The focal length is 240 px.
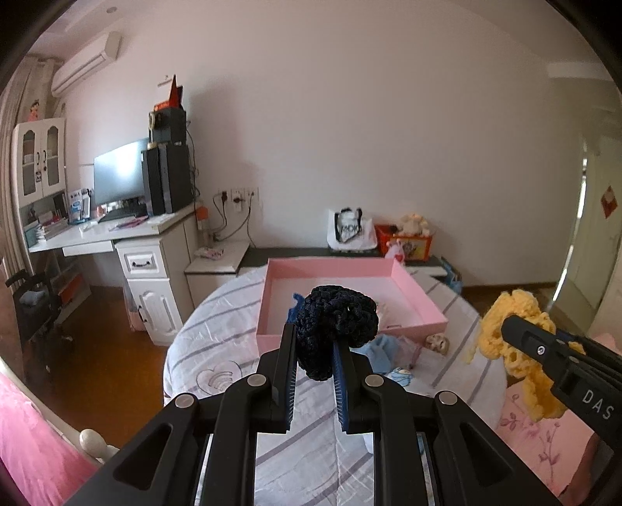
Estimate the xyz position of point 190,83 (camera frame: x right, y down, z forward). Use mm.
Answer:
(-814, -1261, 1082)

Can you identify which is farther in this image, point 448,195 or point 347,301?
point 448,195

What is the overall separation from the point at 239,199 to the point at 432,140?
140.9 cm

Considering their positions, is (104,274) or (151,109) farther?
(104,274)

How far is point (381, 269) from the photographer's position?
1.916ft

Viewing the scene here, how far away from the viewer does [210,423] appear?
0.060m

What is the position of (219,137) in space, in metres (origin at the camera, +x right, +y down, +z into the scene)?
(-0.602, -0.864, 1.291)

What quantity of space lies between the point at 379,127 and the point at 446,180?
645 millimetres

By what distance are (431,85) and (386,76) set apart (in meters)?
0.355

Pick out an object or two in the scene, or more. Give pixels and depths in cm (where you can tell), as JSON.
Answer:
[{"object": "striped white cloth", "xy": [218, 342], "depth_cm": 36.8}, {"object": "light blue cloth", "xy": [378, 352]}, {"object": "pink tray", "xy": [424, 301], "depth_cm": 43.3}, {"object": "dark navy crocheted ball", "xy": [336, 325], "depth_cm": 11.1}]

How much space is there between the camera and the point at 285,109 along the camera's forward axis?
4.131 ft

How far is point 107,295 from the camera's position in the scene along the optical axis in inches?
65.15

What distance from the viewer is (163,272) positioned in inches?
42.37

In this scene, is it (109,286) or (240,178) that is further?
(109,286)

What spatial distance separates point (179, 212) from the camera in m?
1.180

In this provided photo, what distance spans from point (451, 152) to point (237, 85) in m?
1.561

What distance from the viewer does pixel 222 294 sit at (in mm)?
493

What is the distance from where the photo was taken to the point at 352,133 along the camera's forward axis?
1358mm
